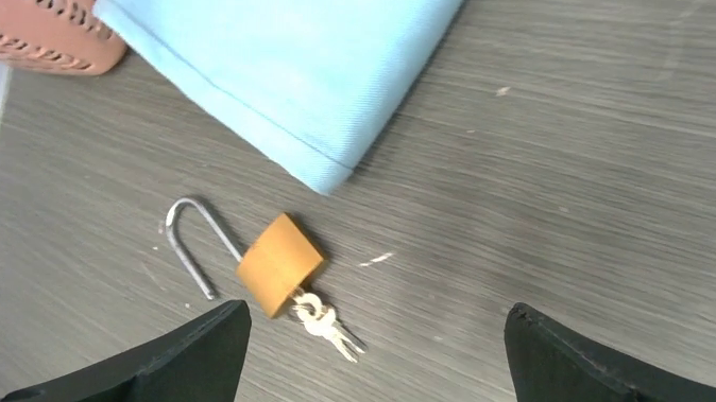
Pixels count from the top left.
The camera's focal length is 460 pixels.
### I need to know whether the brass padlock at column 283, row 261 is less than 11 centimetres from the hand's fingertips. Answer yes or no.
No

